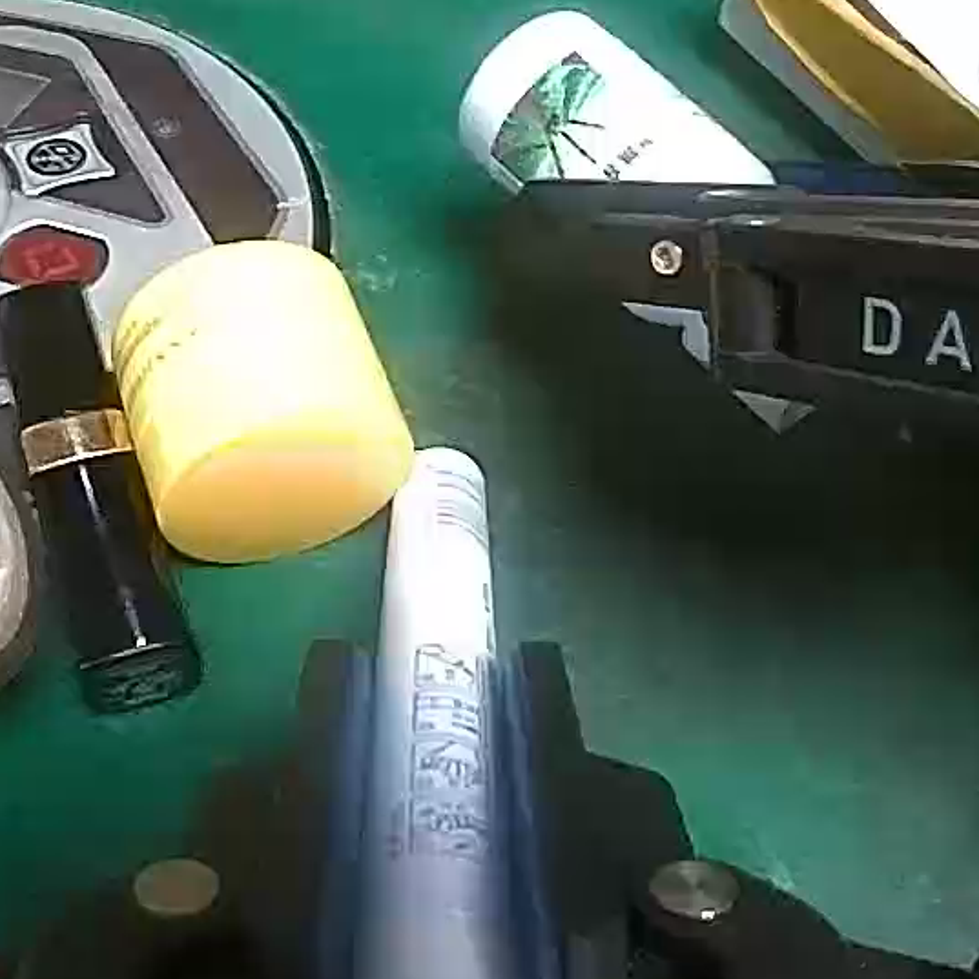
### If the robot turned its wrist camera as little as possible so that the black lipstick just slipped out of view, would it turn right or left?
Right.

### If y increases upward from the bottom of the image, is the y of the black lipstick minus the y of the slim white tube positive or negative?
Positive.

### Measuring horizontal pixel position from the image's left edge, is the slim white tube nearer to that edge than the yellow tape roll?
No.

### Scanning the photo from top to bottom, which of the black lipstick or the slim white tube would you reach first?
The black lipstick.

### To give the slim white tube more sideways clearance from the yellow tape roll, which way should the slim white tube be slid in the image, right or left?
Right.

